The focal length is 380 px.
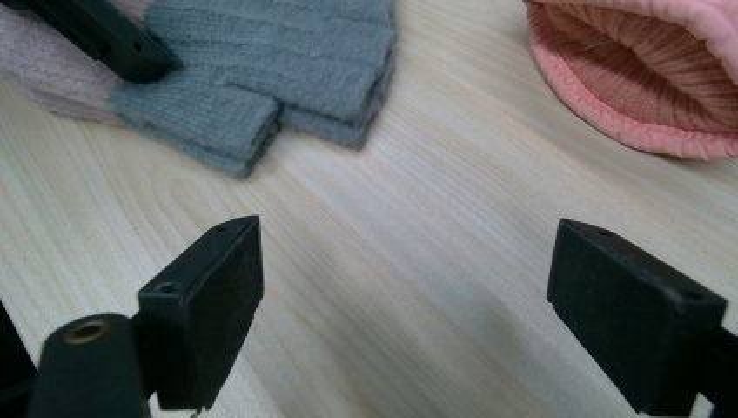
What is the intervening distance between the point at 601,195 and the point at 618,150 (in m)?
0.02

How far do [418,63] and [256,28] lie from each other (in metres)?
0.07

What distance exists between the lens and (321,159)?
0.15m

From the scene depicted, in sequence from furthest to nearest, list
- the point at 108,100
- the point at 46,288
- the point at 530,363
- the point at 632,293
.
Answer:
the point at 108,100 > the point at 46,288 > the point at 530,363 > the point at 632,293

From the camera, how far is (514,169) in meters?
0.14

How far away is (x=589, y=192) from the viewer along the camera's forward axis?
138 mm

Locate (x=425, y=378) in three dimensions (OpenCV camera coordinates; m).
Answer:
(0.017, 0.052, 0.115)

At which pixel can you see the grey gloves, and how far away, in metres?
[288,70], 0.159 metres

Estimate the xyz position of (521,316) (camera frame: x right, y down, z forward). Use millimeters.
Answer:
(49, 34, 121)

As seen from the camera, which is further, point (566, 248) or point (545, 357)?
point (545, 357)

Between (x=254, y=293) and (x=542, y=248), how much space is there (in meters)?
0.10

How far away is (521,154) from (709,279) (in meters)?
0.07

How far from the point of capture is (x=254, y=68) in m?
0.16

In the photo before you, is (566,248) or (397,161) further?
(397,161)

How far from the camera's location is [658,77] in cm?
13.4

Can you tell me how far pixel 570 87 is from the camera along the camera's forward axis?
0.15 metres

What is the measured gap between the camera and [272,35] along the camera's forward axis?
0.17m

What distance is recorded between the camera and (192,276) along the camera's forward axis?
0.212 feet
